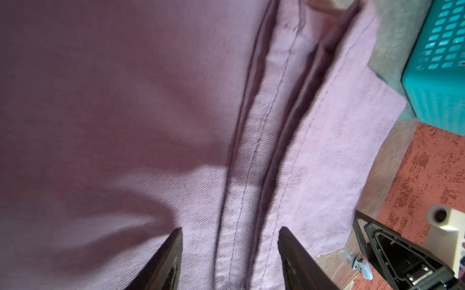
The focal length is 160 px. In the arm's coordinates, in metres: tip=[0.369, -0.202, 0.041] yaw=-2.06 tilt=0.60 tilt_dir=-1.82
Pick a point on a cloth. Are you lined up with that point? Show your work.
Cloth: at (158, 133)
Spot straight below the gripper: (206, 207)
Offset right in the picture ≈ -0.025 m
Offset up in the picture ≈ 0.056 m
Picture right, in the arm's axes = (cos(yaw), sin(yaw)) = (cos(-2.06), sin(-2.06)) = (-0.470, -0.883)
Picture up, in the arm's axes = (-sin(yaw), cos(yaw)) = (0.883, -0.470)
Move = offset right × picture right + offset up × picture up = -0.025 × (-0.470, -0.883) + 0.056 × (0.883, -0.470) = (0.061, -0.004) m
Goal = tip + move = (0.369, -0.202) + (0.061, -0.004) = (0.430, -0.206) m
Distance to move = √(0.061² + (-0.004)²) = 0.061 m
Lined up (within 0.02 m)? 0.061 ≥ 0.02, so no
